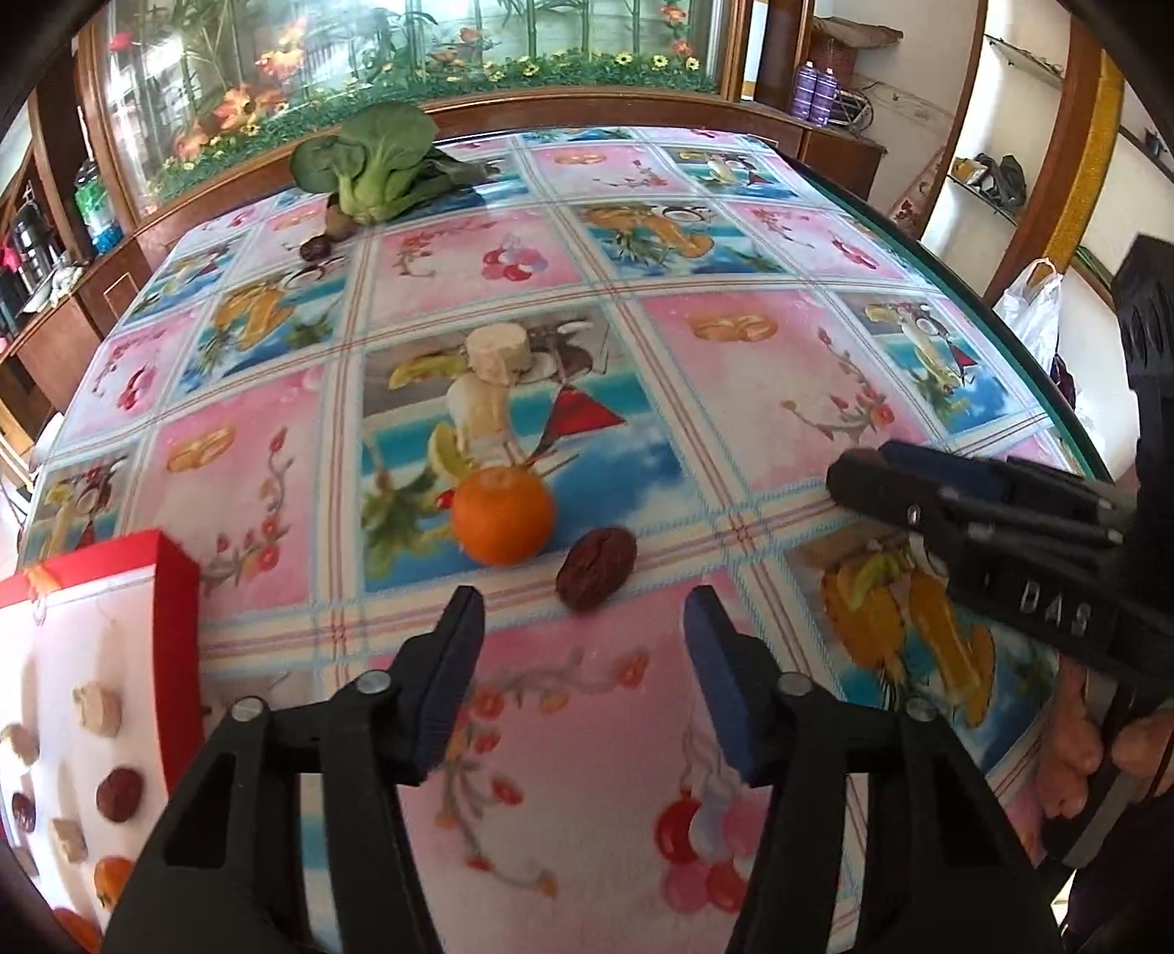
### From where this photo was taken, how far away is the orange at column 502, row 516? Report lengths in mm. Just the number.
126

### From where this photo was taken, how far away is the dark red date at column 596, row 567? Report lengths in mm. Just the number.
128

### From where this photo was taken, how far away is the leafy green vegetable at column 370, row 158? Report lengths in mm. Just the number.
243

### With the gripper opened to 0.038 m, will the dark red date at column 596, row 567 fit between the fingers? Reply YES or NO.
YES

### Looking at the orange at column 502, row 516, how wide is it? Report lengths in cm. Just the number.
3.1

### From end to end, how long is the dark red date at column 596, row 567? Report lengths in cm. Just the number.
3.0

